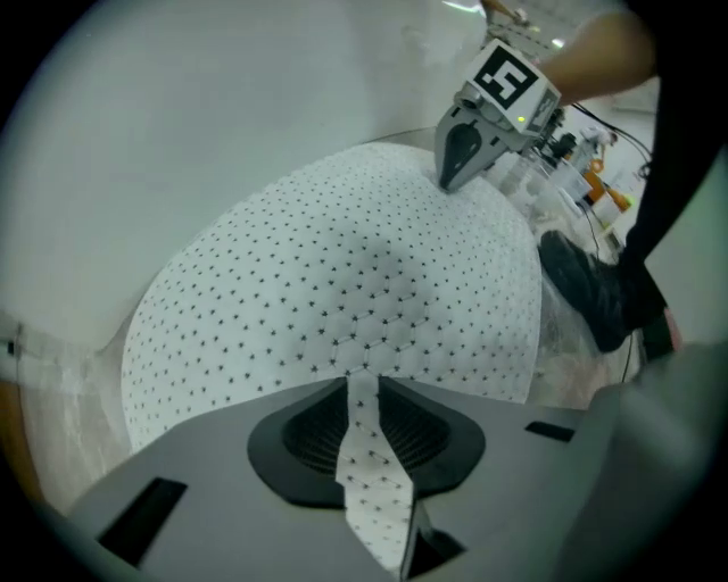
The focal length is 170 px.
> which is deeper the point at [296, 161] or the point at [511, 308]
It would be the point at [296, 161].
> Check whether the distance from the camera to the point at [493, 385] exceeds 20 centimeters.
No.
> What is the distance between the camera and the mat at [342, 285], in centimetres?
The mat at [342, 285] sits about 14.1 centimeters away.
